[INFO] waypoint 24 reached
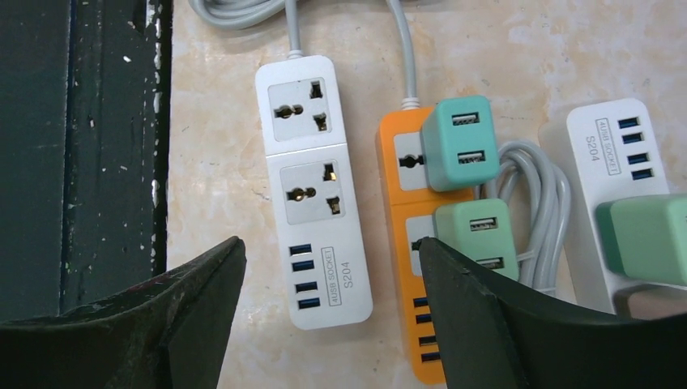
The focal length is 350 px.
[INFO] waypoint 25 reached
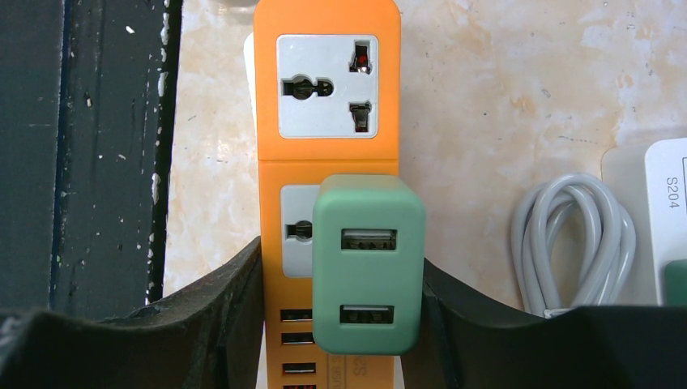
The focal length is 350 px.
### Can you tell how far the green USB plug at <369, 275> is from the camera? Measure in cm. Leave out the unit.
8.0

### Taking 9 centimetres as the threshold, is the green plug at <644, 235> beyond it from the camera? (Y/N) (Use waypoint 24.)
Y

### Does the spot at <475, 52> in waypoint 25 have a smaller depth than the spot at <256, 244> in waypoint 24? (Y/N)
Y

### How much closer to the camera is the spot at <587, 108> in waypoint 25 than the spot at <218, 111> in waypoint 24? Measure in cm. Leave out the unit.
4.5

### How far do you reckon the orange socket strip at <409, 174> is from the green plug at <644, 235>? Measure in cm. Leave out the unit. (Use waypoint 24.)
11.7

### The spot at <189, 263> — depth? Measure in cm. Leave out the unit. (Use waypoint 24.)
11.2

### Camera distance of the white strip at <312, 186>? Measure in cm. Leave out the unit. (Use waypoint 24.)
20.4

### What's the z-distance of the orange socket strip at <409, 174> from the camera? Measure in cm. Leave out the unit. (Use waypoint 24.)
20.4

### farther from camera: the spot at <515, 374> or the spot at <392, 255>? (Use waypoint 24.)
spot at <392, 255>

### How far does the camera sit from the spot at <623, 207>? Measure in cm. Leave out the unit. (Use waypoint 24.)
17.8

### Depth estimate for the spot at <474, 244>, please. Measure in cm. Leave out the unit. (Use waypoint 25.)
20.3

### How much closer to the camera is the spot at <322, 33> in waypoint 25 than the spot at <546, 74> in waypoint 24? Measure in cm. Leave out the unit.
12.6

